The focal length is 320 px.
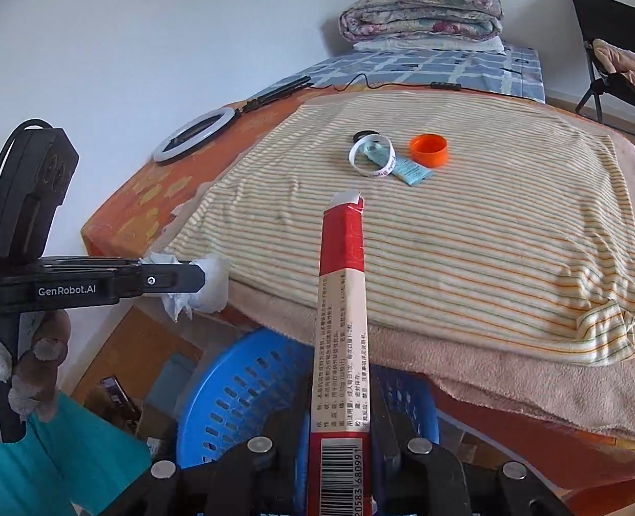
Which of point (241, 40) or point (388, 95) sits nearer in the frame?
point (388, 95)

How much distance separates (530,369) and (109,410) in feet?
2.548

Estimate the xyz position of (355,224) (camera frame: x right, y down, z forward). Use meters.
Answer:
(0.017, -0.015, 0.139)

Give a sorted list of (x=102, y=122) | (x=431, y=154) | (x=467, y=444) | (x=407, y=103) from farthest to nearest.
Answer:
(x=102, y=122)
(x=407, y=103)
(x=467, y=444)
(x=431, y=154)

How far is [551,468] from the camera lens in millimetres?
207

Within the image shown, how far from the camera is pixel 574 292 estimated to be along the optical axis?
19.2 centimetres

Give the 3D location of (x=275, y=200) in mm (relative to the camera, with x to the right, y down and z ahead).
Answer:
(-51, -72, 385)

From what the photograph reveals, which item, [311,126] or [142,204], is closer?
[311,126]

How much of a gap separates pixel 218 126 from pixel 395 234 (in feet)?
2.018

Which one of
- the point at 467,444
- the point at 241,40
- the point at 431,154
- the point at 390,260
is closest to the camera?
the point at 390,260

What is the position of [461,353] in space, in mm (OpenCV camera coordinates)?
(101, 65, 197)

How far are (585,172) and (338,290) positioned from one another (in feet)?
1.310

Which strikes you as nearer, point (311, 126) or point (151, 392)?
point (311, 126)

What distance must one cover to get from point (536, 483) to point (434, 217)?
0.879ft

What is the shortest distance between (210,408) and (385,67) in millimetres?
1096

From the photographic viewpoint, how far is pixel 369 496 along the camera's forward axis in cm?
6.6

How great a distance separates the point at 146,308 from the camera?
85.9 centimetres

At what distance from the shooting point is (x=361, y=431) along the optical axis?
82mm

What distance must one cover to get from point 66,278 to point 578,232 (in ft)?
1.300

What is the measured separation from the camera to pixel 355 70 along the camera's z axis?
95.6cm

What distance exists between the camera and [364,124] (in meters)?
0.481

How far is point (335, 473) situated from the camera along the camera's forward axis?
7.3 cm

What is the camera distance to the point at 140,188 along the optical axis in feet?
2.256
